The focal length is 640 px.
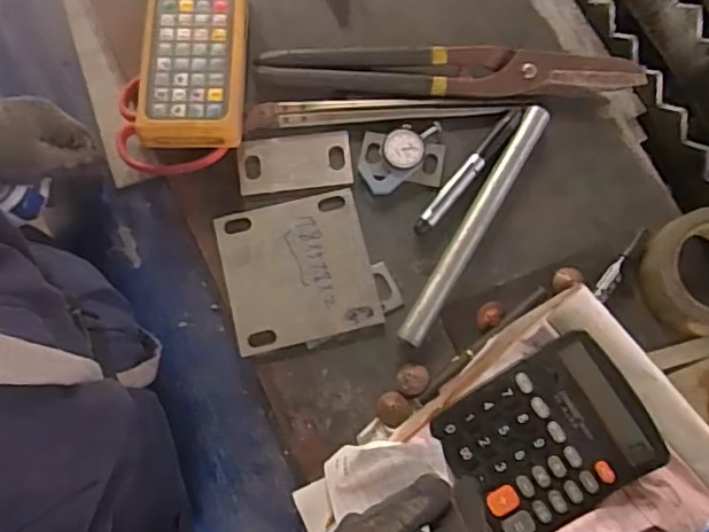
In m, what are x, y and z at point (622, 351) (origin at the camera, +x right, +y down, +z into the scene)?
(0.211, 0.067, 0.505)

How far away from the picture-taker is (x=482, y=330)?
53.7 centimetres

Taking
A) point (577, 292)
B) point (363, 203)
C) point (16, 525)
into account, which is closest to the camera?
point (16, 525)

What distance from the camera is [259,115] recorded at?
1.886 ft

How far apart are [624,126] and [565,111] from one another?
0.198 ft

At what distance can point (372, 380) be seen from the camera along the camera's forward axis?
53.4 centimetres

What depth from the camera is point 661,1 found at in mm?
628

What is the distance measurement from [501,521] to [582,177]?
12.04 inches

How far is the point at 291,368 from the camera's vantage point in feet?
1.756

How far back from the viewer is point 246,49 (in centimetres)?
57.2

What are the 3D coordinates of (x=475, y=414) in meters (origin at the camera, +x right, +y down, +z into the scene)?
(0.093, 0.114, 0.492)

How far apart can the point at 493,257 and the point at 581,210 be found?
0.093 m

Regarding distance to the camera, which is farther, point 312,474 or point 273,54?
point 273,54

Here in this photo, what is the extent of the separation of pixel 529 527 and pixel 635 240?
0.262 m

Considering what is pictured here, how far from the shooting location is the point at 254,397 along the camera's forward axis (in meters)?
0.539

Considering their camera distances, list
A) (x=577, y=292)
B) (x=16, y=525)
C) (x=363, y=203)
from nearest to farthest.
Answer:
(x=16, y=525)
(x=577, y=292)
(x=363, y=203)

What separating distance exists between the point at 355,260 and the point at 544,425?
0.203 meters

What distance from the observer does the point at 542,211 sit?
57.3cm

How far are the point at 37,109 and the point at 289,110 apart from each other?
0.207 metres

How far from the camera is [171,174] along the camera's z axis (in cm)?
57.8

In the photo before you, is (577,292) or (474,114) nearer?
(577,292)

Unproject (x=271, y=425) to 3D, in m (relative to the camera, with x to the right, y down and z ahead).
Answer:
(-0.069, 0.134, 0.534)
